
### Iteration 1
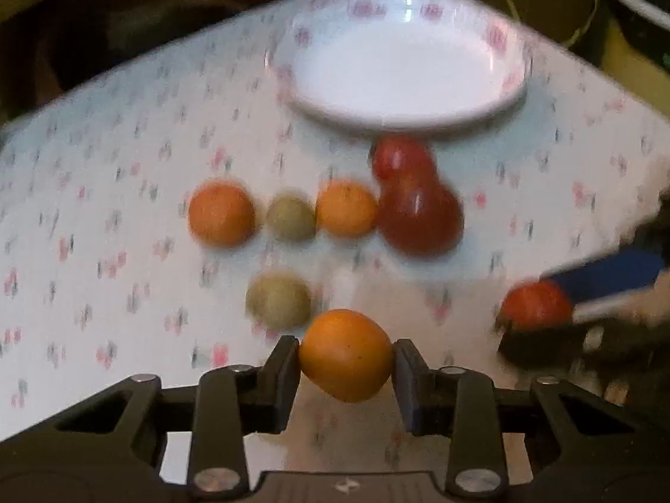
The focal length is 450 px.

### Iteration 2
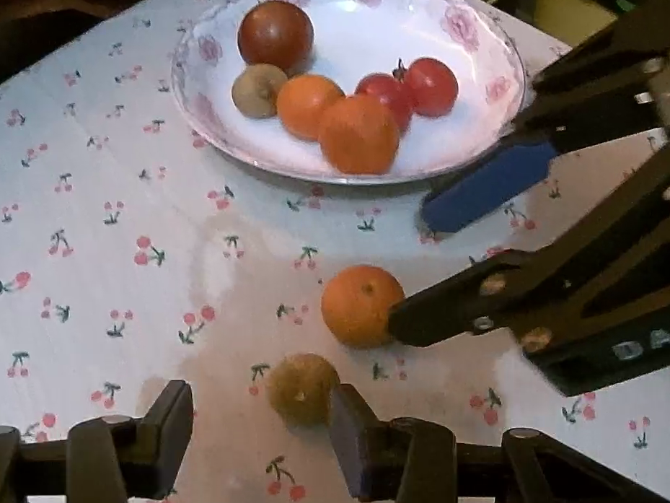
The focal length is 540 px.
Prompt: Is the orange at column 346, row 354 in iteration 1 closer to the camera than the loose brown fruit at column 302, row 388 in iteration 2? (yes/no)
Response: yes

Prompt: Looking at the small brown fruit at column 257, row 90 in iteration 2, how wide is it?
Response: 0.02 meters

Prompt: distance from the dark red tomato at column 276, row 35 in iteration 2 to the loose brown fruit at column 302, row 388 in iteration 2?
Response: 0.18 meters

